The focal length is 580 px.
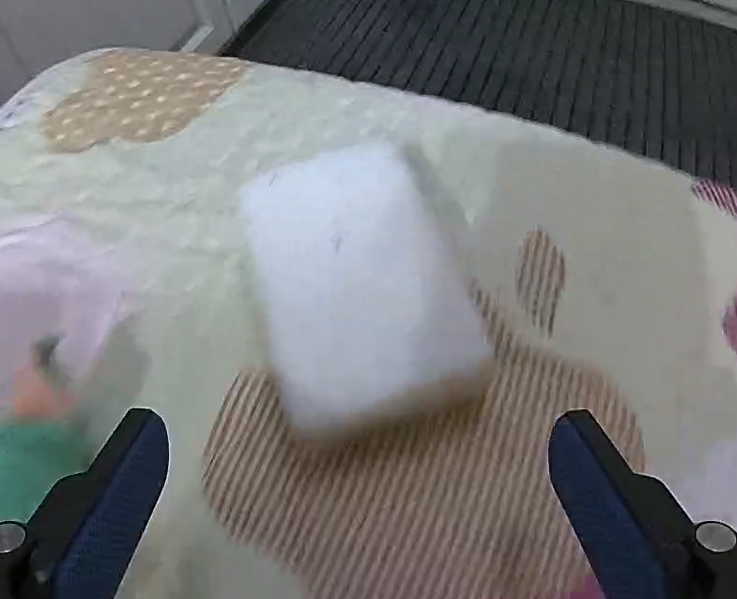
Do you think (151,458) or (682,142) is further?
(682,142)

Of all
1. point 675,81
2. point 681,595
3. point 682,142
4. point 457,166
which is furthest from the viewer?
point 675,81

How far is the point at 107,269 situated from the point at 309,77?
0.12 metres

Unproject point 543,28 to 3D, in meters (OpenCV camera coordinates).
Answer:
(0.361, -0.546, 1.052)

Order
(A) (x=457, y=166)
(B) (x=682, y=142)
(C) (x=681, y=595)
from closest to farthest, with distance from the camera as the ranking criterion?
(C) (x=681, y=595), (A) (x=457, y=166), (B) (x=682, y=142)

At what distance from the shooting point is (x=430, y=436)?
16.2 centimetres

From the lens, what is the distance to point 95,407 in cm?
17.7

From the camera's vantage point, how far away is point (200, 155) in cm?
22.9

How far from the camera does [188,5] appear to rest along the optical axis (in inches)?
34.78

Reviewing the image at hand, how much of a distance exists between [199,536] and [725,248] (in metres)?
0.20

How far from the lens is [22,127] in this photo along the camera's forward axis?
0.857 ft

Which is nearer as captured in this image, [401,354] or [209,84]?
[401,354]

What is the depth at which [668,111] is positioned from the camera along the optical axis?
910mm

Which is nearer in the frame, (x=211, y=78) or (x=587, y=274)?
(x=587, y=274)

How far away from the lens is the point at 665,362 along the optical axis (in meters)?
0.16

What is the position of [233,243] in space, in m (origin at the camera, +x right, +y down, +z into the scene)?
(-0.049, -0.020, 0.204)

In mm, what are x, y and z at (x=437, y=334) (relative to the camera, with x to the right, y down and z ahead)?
(18, 9, 148)

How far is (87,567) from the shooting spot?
71mm

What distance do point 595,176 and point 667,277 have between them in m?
0.05

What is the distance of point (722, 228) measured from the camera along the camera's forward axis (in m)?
0.18

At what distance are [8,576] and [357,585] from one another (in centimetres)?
10.1

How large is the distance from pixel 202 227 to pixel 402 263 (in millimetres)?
91
